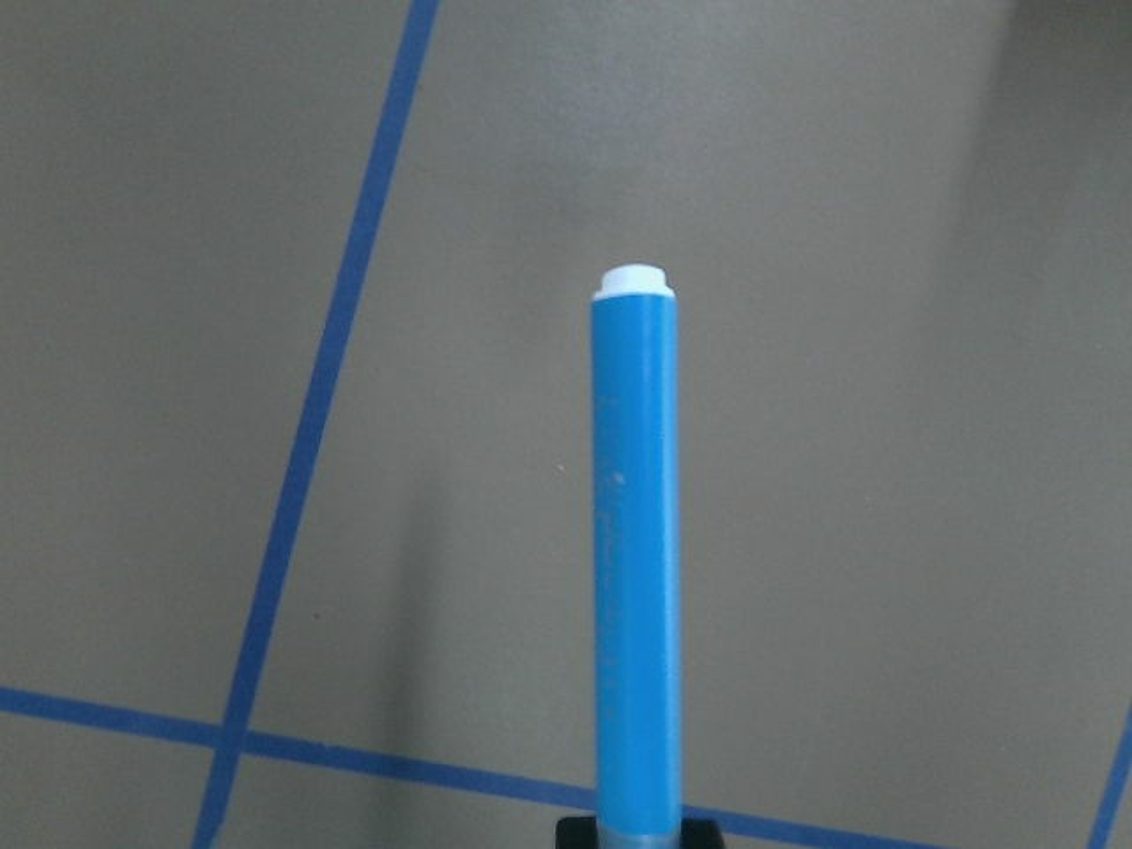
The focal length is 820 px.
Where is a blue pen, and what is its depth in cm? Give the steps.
Pixel: (634, 301)
Edges: (595, 557), (678, 556)
Size in the image = sqrt((678 - 595)^2 + (557 - 556)^2) = 83 px
Actual size ≈ 1.4 cm
Depth = focal length * actual size / size in the image = 820 * 1.4 / 83 = 13.8 cm
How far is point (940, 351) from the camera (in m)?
0.358
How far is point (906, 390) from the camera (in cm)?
35.8
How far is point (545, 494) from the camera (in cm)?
34.3
